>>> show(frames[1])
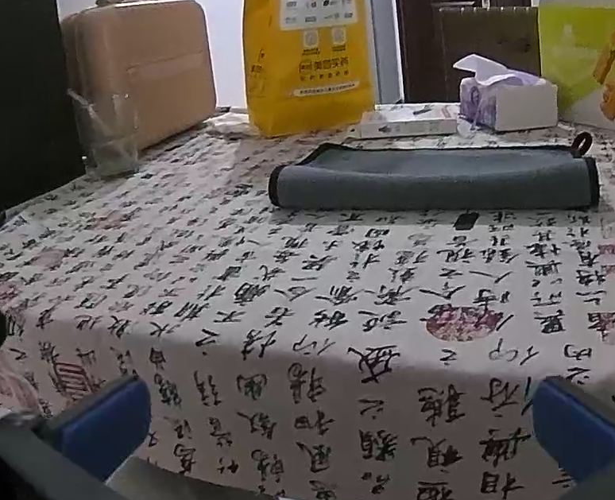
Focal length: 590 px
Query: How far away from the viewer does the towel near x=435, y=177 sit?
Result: About 499 millimetres
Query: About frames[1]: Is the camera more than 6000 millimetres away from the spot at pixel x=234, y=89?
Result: Nope
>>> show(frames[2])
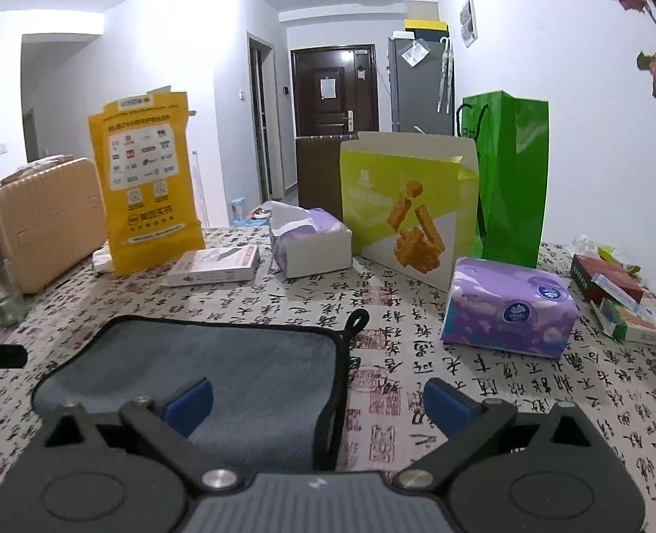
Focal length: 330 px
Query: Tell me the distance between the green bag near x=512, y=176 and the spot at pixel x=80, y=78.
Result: About 4082 millimetres
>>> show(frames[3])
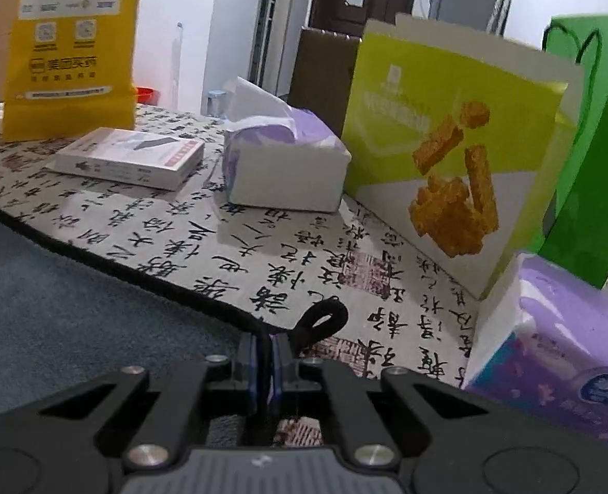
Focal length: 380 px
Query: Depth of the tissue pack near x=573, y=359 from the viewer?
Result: About 151 millimetres
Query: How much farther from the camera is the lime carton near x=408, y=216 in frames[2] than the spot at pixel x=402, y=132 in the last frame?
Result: 114 millimetres
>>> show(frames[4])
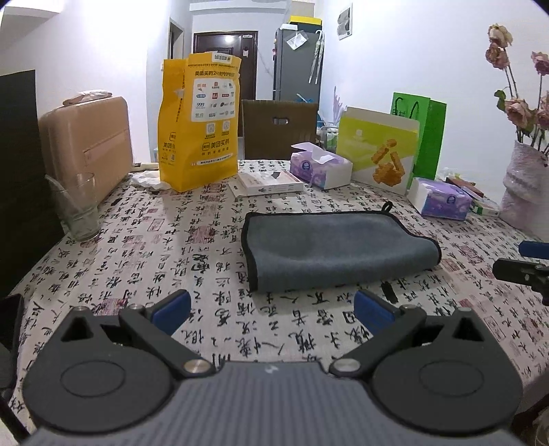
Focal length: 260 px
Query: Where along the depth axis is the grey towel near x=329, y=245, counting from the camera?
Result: About 373 millimetres
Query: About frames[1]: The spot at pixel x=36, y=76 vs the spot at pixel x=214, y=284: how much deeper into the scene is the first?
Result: About 293 millimetres
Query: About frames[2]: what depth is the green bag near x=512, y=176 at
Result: About 394 millimetres
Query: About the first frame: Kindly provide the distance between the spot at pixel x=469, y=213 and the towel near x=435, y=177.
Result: About 43 millimetres
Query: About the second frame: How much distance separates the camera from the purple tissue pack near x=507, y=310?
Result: About 283 millimetres
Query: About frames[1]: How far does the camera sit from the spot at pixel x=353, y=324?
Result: About 342 millimetres
